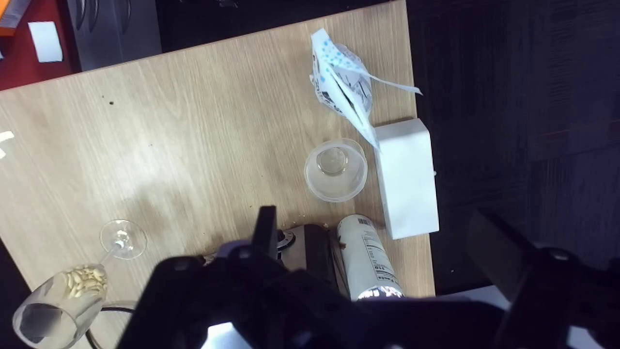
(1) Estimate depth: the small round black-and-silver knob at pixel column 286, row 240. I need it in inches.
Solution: 22.2 in
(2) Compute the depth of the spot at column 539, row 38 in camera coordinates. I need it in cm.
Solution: 136.4 cm
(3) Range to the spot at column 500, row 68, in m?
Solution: 1.400 m
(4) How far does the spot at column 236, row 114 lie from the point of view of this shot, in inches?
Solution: 22.2 in
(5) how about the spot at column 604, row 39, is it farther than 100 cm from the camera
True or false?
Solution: True
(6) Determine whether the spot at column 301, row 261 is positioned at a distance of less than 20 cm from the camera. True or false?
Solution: False
